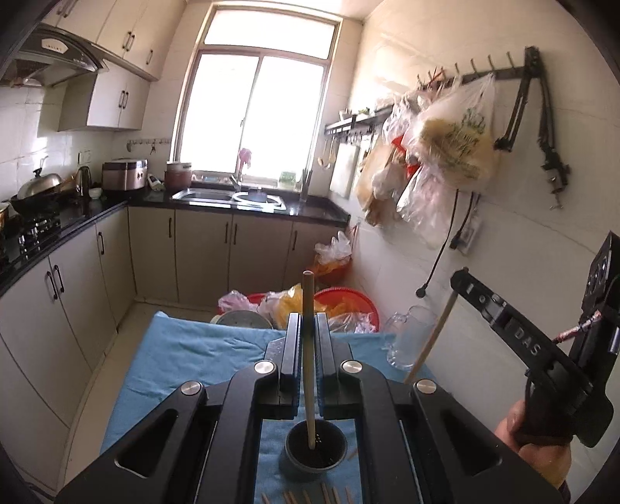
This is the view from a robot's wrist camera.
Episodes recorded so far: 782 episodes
How far is point (402, 236) from me, looking through this camera? Answer in a sentence.

I'd estimate 0.923 m.

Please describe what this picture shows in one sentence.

A robotic gripper holds a thin wooden stick upright over a small dark cup in a kitchen with cabinets, a window and plastic bags hanging on the wall.

What's the range from the camera to point (184, 271)? Tell me briefly.

Looks like 1.432 m.

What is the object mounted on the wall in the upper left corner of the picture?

It is a range hood.

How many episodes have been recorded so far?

782 episodes

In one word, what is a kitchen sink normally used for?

Washing

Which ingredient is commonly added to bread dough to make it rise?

Yeast

Where along the depth axis is the blue cloth located at (186, 356), counting from the camera? Tell me briefly.

About 0.427 m.

